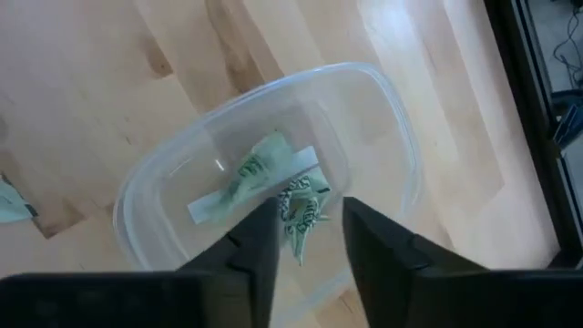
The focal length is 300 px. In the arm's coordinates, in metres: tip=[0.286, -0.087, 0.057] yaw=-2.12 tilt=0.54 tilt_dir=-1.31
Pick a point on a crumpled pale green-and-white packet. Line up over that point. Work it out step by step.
Crumpled pale green-and-white packet: pixel (302, 211)
Where the gripper would land: (261, 196)
Gap right in the picture ≈ 0.019 m
Gap up in the picture ≈ -0.007 m
Picture right, in the arm's axes = (cos(yaw), sin(yaw)) = (cos(-2.12), sin(-2.12)) = (-0.522, -0.853)
Picture up, in the arm's axes = (-sin(yaw), cos(yaw)) = (0.853, -0.522)
Move = gap right · picture right + gap up · picture up = 0.019 · (-0.522, -0.853) + (-0.007) · (0.853, -0.522) = (-0.016, -0.013) m
Target = tip + move = (0.286, -0.087) + (-0.016, -0.013) = (0.270, -0.100) m
Length of the move = √((-0.016)² + (-0.013)²) = 0.021 m
Lined up before moving (within 0.02 m)? 0.021 ≥ 0.02, so no
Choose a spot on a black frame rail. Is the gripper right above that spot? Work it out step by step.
Black frame rail: pixel (537, 100)
Where the gripper would land: (261, 196)
Gap right in the picture ≈ 0.262 m
Gap up in the picture ≈ 0.080 m
Picture right, in the arm's axes = (cos(yaw), sin(yaw)) = (cos(-2.12), sin(-2.12)) = (-0.522, -0.853)
Picture up, in the arm's axes = (-sin(yaw), cos(yaw)) = (0.853, -0.522)
Move = gap right · picture right + gap up · picture up = 0.262 · (-0.522, -0.853) + 0.080 · (0.853, -0.522) = (-0.069, -0.265) m
Target = tip + move = (0.286, -0.087) + (-0.069, -0.265) = (0.217, -0.352) m
Length of the move = √((-0.069)² + (-0.265)²) = 0.274 m
Lined up (within 0.02 m)? 0.274 ≥ 0.02, so no
